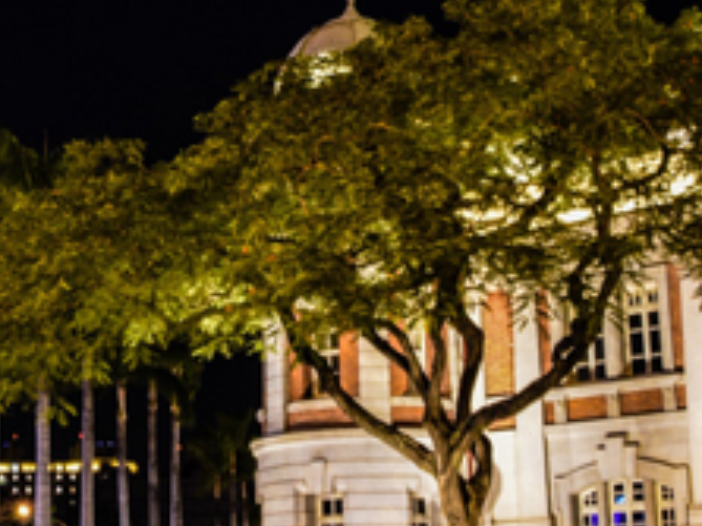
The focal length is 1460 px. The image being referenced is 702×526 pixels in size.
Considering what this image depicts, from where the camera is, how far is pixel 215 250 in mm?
21443

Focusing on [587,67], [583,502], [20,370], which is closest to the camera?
[587,67]

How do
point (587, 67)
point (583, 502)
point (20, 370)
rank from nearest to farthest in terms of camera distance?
point (587, 67) → point (20, 370) → point (583, 502)

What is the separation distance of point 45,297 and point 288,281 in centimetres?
415

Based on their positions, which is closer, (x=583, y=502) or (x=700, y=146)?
(x=700, y=146)

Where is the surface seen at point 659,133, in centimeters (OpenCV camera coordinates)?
(410, -173, 1987)

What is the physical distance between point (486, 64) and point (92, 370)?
28.1 ft

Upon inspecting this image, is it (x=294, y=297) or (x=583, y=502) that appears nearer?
(x=294, y=297)

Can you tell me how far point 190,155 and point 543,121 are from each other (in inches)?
199

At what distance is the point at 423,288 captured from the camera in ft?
71.2

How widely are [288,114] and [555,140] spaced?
3.68m

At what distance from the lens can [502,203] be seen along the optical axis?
20.6 meters

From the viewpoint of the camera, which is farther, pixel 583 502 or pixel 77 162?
pixel 583 502

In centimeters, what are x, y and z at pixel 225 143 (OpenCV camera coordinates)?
(-182, -172, 2092)

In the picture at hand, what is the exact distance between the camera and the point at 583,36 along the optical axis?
19.7m

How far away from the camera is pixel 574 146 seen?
64.7 ft

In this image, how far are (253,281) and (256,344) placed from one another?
160 inches

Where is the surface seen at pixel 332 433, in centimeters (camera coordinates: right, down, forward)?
(-49, 422, 3631)

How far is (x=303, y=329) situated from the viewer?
2044cm

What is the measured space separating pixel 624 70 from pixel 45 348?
31.7 feet

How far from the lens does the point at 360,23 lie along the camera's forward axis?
1569 inches

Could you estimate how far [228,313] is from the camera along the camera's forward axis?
21.1 metres

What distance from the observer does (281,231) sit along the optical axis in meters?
21.3
